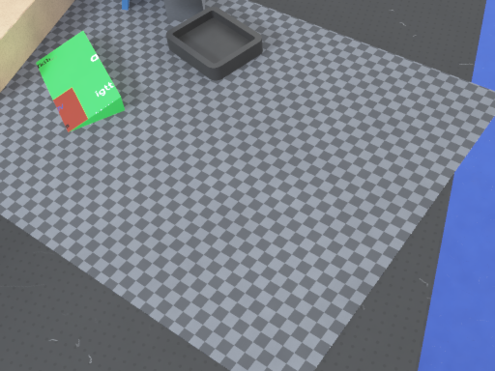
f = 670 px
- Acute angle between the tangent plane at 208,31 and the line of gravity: 90 deg
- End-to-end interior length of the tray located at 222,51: 7.0 cm
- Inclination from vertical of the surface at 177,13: 0 deg
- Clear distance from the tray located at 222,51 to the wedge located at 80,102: 7.2 cm
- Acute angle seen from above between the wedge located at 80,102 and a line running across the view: 63 deg
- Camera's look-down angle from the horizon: 50 deg
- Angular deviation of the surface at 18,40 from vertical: 0 deg
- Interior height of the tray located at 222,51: 0.9 cm
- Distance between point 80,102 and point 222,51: 15.1 cm
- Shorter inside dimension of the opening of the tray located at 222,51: 5.5 cm
